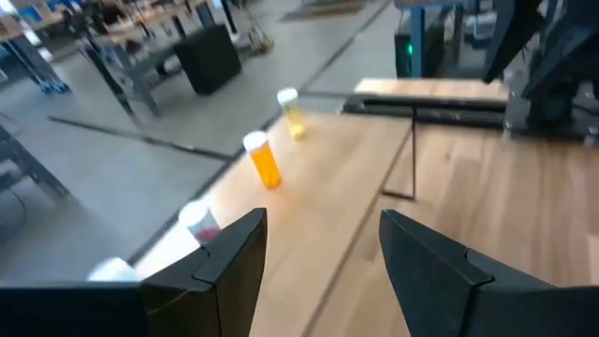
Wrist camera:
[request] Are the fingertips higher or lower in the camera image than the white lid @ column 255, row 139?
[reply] In the camera image, the fingertips appear lower than the white lid @ column 255, row 139.
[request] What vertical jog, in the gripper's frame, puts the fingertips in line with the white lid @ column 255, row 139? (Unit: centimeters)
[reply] Move the gripper 2.4 centimeters down.
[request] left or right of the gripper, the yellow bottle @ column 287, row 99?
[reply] Hmm, left.
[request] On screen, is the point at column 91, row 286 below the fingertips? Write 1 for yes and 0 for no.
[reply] 1.
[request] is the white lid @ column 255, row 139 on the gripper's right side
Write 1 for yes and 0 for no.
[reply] 0
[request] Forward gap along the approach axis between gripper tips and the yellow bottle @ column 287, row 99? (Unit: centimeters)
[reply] Something like 29.5 centimeters.
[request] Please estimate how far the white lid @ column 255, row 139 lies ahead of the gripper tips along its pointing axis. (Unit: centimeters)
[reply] I'd say 21.9 centimeters.
